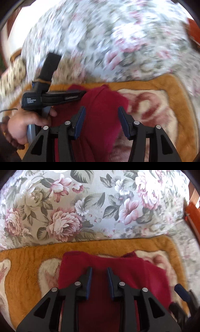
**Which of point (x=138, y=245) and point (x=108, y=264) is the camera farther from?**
It's point (x=138, y=245).

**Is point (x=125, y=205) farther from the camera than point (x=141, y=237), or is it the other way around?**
My answer is point (x=141, y=237).

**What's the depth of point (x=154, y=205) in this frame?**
I'd say 14.9 cm.

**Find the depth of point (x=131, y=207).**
That's 14.8 cm.

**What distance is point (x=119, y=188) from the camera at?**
Estimated at 11.8 cm.

